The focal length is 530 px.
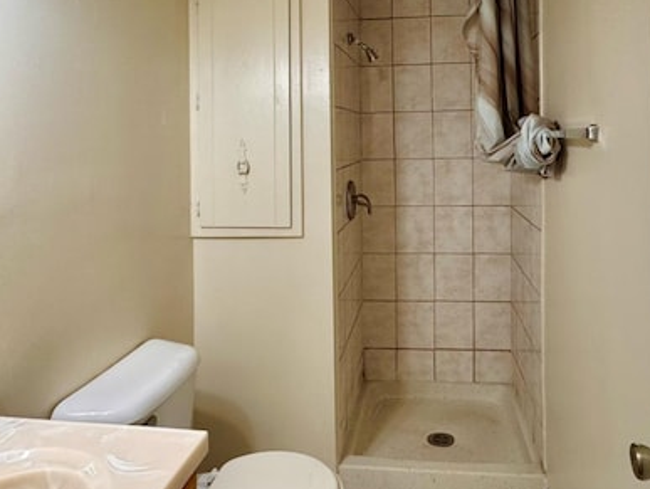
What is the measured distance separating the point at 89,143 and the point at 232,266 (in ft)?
2.55

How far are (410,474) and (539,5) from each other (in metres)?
1.86

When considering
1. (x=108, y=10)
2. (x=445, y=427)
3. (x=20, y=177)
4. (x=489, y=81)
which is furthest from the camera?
(x=445, y=427)

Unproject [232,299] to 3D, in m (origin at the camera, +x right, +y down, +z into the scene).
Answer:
(-0.35, 0.21, 2.12)

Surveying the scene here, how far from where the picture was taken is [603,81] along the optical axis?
1241 mm

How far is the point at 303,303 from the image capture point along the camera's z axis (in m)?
2.07

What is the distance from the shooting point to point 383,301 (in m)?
2.96

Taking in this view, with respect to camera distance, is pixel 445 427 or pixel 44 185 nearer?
pixel 44 185

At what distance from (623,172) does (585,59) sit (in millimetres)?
416

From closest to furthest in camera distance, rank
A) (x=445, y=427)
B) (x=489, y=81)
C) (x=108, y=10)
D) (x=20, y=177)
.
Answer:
(x=20, y=177) → (x=108, y=10) → (x=489, y=81) → (x=445, y=427)

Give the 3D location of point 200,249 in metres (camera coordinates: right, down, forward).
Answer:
(-0.47, 0.02, 2.12)

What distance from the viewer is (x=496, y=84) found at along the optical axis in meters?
1.90

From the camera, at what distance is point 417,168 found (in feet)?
9.32

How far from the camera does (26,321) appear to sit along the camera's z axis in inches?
49.7

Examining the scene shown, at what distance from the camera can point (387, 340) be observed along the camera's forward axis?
297 centimetres

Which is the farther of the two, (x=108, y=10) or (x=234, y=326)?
(x=234, y=326)

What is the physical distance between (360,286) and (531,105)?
4.32ft

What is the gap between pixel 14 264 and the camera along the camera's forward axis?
1.23 m

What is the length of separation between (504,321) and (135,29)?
2.21 metres

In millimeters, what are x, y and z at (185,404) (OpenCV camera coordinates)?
(-408, 475, 1659)

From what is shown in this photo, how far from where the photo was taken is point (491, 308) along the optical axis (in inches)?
112

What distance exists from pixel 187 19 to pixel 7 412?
1.43 metres

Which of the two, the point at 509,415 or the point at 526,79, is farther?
the point at 509,415
